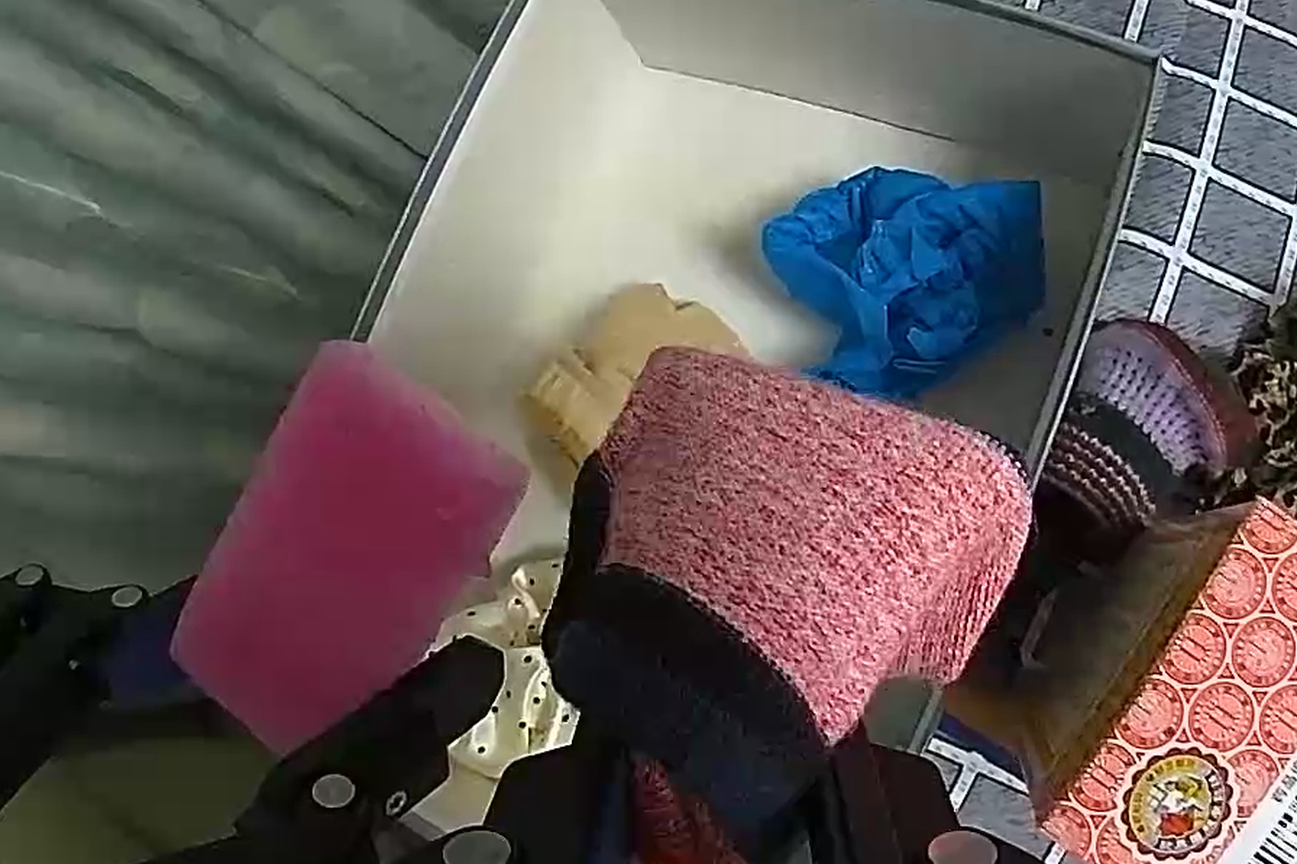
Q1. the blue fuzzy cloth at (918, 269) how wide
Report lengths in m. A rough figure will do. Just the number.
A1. 0.08

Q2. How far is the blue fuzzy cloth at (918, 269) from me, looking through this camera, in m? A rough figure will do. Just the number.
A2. 0.26

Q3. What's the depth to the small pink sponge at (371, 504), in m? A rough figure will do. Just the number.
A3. 0.14

